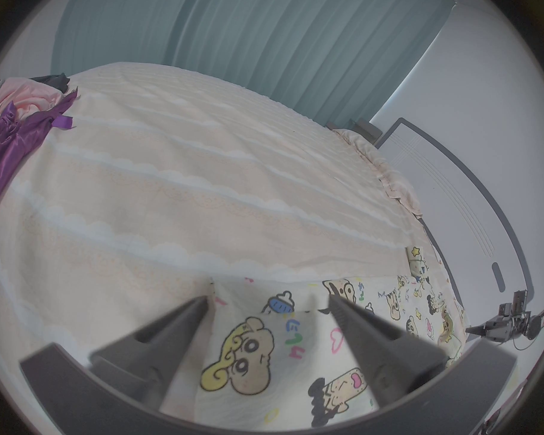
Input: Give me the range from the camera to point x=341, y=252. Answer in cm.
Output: 17.9
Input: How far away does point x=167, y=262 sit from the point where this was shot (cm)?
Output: 8.8
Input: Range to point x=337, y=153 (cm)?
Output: 54.2
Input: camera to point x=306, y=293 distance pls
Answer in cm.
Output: 11.6
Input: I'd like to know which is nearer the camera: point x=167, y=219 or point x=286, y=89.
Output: point x=167, y=219
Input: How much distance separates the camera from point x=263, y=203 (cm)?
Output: 16.6
